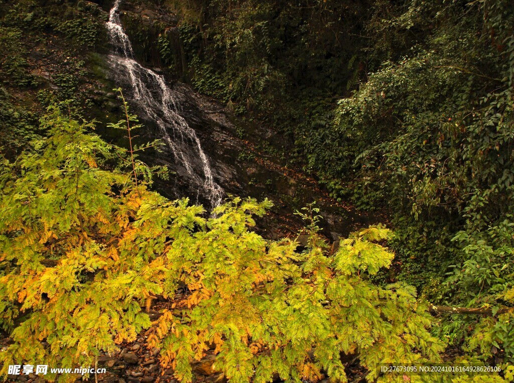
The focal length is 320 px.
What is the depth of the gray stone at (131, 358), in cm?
572.3
